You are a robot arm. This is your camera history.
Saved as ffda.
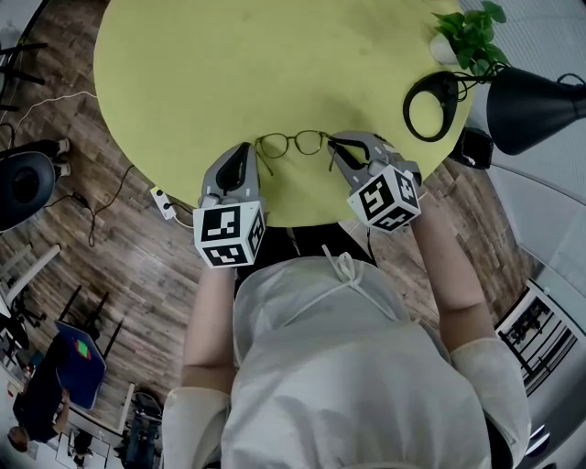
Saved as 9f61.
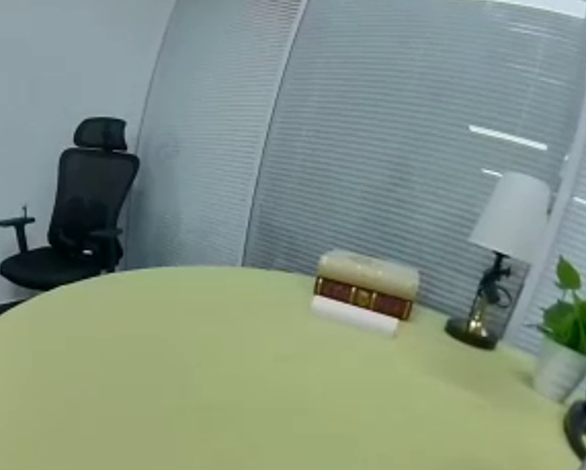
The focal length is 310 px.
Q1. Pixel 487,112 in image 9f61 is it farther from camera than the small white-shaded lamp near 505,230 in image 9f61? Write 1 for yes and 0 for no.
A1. 1

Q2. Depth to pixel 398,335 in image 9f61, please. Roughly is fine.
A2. 53 centimetres.

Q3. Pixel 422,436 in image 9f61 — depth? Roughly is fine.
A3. 24 centimetres.

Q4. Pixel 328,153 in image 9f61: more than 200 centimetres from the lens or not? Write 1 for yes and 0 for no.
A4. 0

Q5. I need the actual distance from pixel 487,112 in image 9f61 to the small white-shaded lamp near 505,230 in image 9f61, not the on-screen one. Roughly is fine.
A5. 51 centimetres.

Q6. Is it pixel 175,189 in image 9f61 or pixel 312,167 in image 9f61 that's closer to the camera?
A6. Pixel 312,167 in image 9f61.

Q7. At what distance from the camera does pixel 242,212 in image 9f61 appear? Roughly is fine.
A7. 141 centimetres.

